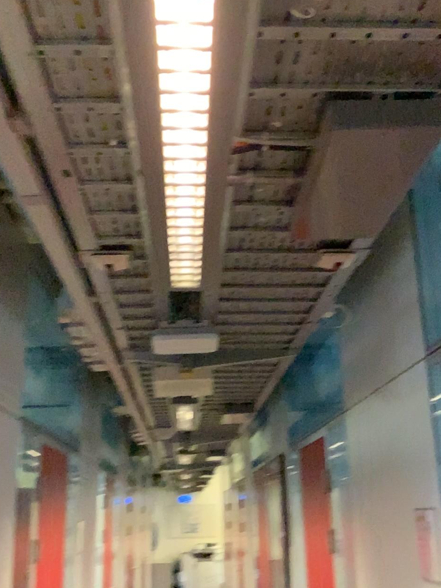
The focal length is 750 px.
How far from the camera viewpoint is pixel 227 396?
399 centimetres

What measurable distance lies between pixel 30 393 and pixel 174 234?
81.1 inches

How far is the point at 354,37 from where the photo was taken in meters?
1.05

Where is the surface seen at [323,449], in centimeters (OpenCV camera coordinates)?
(58, 89, 428)

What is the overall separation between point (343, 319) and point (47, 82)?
243 centimetres

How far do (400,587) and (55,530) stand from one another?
2099 millimetres

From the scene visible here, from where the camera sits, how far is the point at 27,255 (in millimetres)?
3381

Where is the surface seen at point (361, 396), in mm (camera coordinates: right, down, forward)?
(611, 445, 3249)

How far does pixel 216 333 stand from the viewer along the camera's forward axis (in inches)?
105

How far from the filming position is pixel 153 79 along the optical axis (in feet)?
3.37

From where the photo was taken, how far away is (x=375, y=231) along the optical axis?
167cm

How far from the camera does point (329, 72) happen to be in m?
1.14

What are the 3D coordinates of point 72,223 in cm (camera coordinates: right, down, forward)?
(-34, -16, 173)

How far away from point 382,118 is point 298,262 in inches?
34.7

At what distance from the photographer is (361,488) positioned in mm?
3320

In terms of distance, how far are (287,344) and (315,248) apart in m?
1.07

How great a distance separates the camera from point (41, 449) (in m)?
3.81
